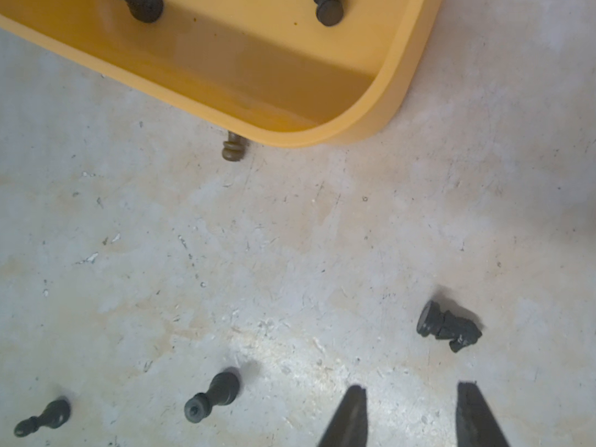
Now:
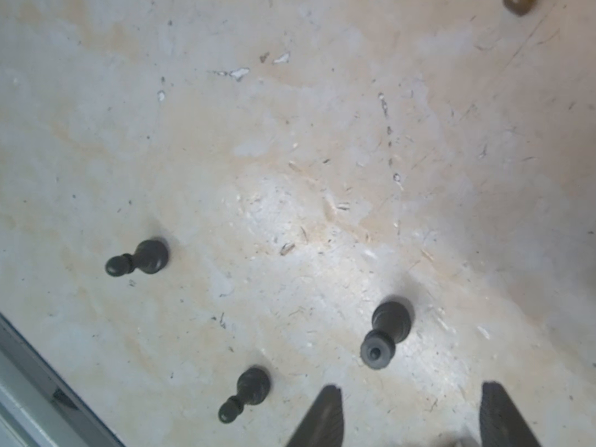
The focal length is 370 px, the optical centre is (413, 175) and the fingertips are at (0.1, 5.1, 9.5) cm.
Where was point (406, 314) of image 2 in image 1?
[233, 377]
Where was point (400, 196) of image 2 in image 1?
[208, 296]
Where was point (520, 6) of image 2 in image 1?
[234, 157]
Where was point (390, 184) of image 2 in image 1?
[200, 291]
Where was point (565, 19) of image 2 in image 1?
[265, 152]
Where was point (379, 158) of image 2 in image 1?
[189, 276]
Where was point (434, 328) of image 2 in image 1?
[256, 380]
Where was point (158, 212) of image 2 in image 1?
[57, 377]
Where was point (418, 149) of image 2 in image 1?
[210, 261]
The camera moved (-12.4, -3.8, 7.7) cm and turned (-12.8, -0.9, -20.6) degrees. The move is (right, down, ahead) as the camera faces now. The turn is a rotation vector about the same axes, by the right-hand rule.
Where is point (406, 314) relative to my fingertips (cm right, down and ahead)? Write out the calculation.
Same point in image 1: (233, 377)
Lens distortion: small
Corrected for the turn = (233, 377) rotated by (12.8, 0.9, 20.6) degrees = (211, 214)
Disparity in x = 211 − 406 = -195 px
Pixels from centre = 211 − 413 = -202 px
Depth = (focal length × move right − pixels from centre × move ahead) ÷ disparity = (370 × (-12.4) − (-202) × 7.7) ÷ (-195) = (-4588 − (-1555.4)) ÷ (-195) = -3032.6 ÷ (-195) = 15.6 cm
Right of the camera ≈ -0.3 cm
Down from the camera ≈ 5.4 cm
From the fingertips = (right, down, depth) − fingertips = (-0.3, 5.4, 15.6) − (0.1, 5.1, 9.5) = (-0.4, 0.3, 6.1) cm
Would the fingertips close on that exact spot? no
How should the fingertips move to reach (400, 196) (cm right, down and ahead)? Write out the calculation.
Same point in image 1: (208, 296)
Lens distortion: small
Corrected for the turn = (208, 296) rotated by (12.8, 0.9, 20.6) degrees = (206, 136)
Disparity in x = 206 − 400 = -194 px
Pixels from centre = 206 − 413 = -207 px
Depth = (focal length × move right − pixels from centre × move ahead) ÷ disparity = (370 × (-12.4) − (-207) × 7.7) ÷ (-194) = (-4588 − (-1593.9)) ÷ (-194) = -2994.1 ÷ (-194) = 15.4 cm
Right of the camera = (x − centre x) × depth ÷ focal length = (400 − 413) × 15.4 ÷ 370 = -0.5 cm
Down from the camera = (y − centre y) × depth ÷ focal length = (196 − 175) × 15.4 ÷ 370 = 0.9 cm
From the fingertips = (right, down, depth) − fingertips = (-0.5, 0.9, 15.4) − (0.1, 5.1, 9.5) = (-0.6, -4.2, 5.9) cm
Would the fingertips close on that exact spot? no
